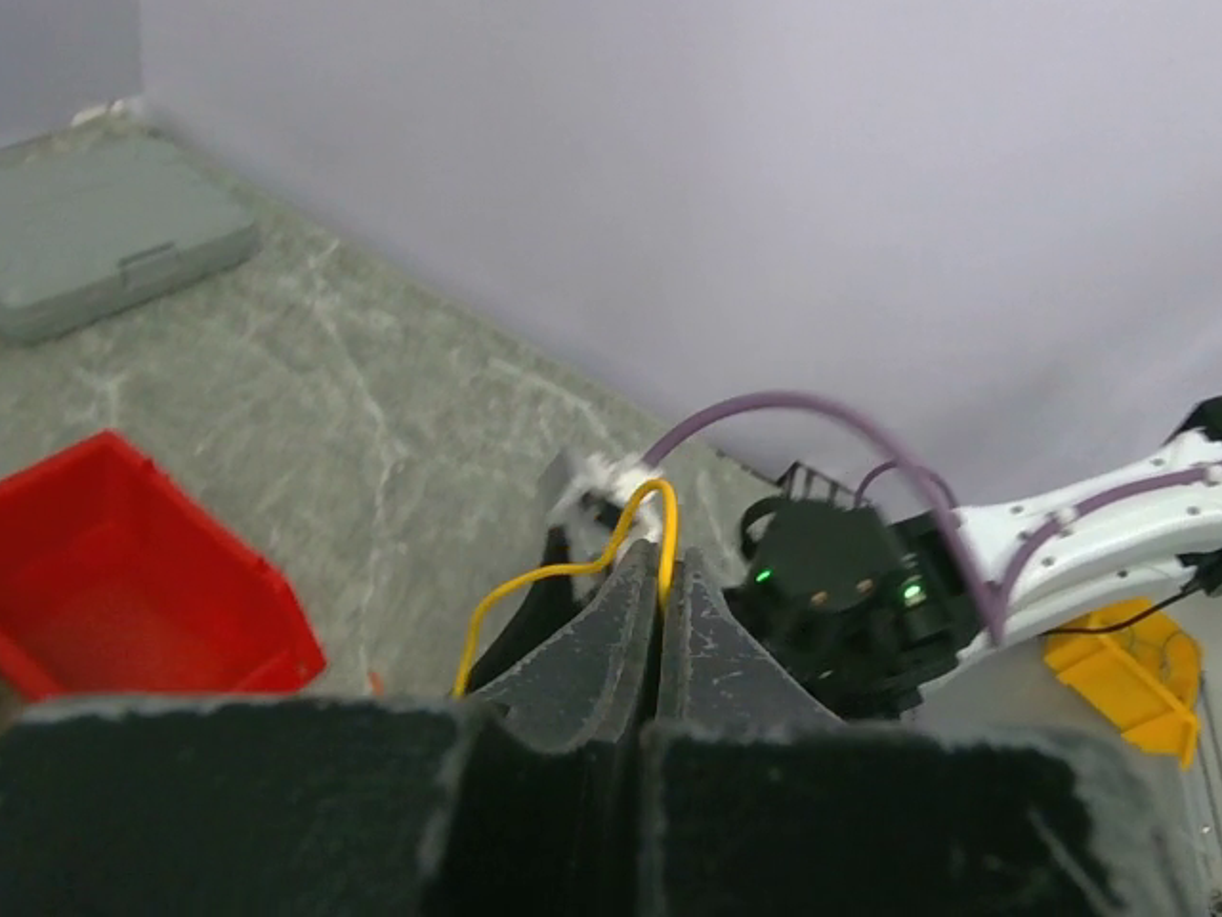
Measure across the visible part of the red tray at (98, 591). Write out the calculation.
Actual size: about 12.3 cm
Opposite edges: (25, 695), (194, 503)
Apparent size = sqrt((194 - 25)^2 + (695 - 503)^2) = 256 px
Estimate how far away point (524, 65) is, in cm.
65.5
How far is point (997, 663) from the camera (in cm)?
82.8
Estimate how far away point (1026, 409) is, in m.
0.76
